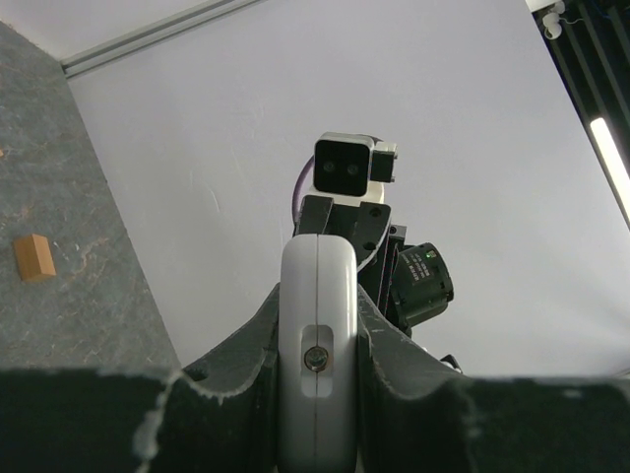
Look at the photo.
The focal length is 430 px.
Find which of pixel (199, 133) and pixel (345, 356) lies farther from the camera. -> Pixel (199, 133)
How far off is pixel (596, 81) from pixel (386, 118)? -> Roughly 1994 mm
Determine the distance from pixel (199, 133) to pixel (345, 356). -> Roughly 856 mm
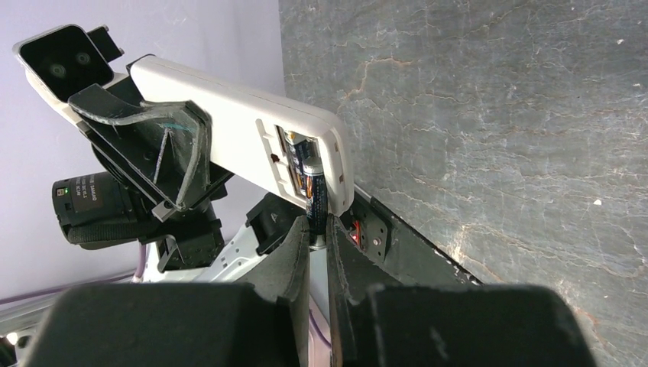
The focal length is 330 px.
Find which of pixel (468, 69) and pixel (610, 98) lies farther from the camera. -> Pixel (468, 69)
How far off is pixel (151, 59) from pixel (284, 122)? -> Roughly 97 mm
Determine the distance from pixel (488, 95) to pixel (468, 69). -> Roughly 29 mm
